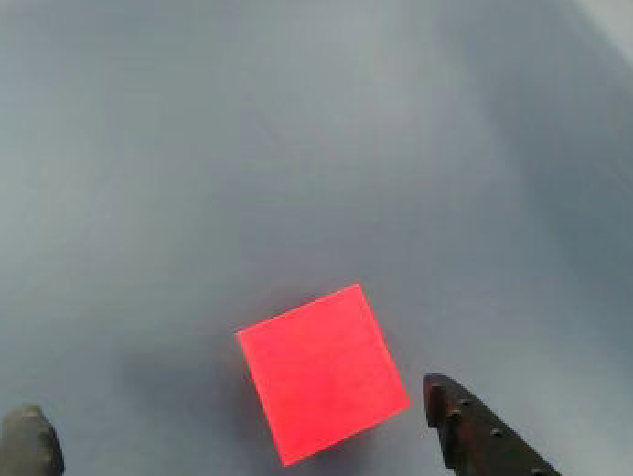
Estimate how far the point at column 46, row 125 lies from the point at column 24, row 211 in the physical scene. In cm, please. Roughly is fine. around 3 cm
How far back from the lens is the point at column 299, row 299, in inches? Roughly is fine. around 8 in
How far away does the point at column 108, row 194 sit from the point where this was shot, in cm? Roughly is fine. around 21 cm
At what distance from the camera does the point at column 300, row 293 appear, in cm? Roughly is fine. around 20 cm
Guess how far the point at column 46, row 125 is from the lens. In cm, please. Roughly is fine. around 21 cm
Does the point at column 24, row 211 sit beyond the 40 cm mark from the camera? no
